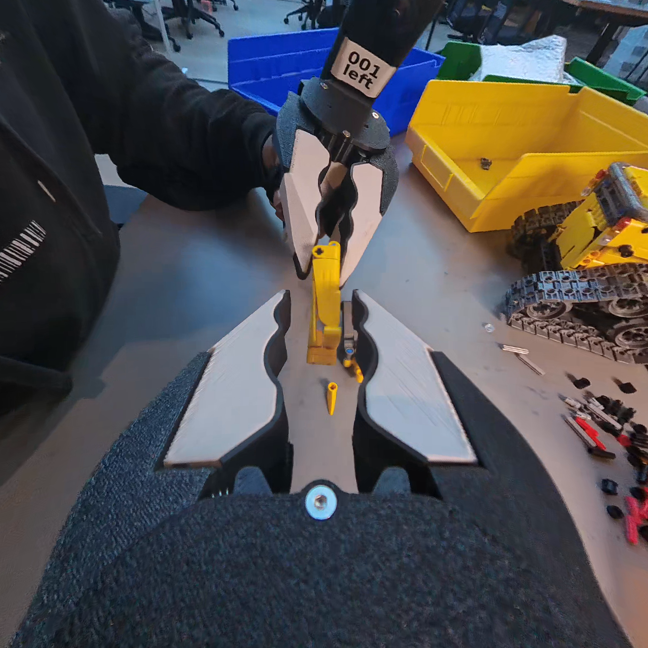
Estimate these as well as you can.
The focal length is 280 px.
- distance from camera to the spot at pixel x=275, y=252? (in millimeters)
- I'd say 307 millimeters.
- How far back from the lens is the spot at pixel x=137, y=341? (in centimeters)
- Maybe 23.1 centimeters.
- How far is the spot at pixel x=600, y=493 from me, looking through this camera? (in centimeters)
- I'd say 19.8 centimeters.
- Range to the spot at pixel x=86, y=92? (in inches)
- Roughly 10.4 inches.
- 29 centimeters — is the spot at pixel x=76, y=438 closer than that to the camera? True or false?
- true
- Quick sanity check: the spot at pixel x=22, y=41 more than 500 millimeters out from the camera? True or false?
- false
